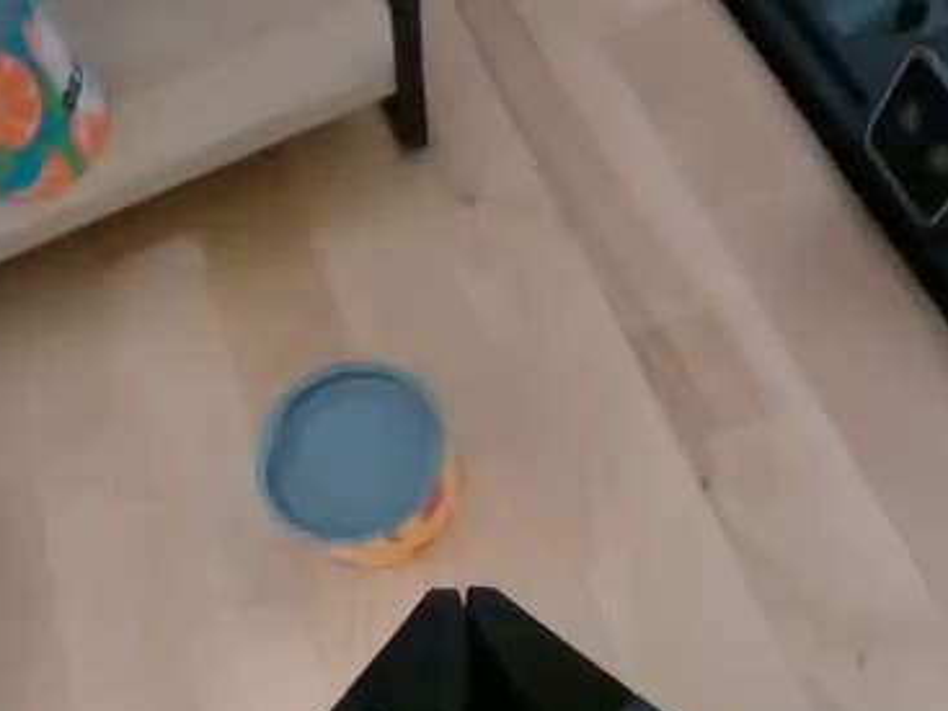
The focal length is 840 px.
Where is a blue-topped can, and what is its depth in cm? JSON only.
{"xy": [357, 469], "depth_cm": 26.8}
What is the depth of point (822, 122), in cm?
31.3
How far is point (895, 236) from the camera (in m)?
0.289
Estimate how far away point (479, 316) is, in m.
0.318
